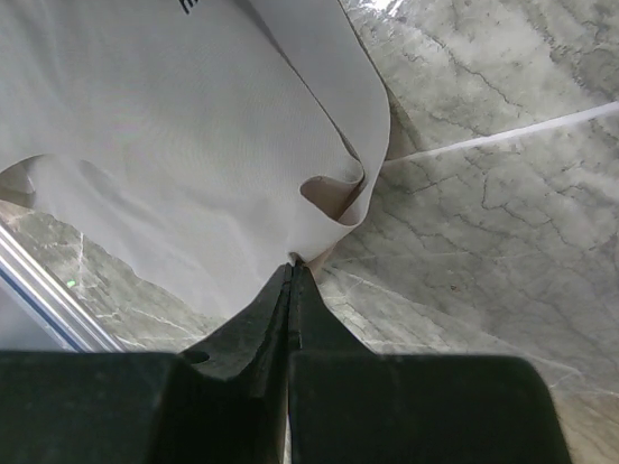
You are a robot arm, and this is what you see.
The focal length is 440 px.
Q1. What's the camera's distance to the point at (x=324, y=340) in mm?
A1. 85

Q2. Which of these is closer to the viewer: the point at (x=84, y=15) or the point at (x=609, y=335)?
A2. point at (x=609, y=335)

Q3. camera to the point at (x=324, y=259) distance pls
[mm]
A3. 159

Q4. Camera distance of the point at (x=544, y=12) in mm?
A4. 95

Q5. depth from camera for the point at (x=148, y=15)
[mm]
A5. 147

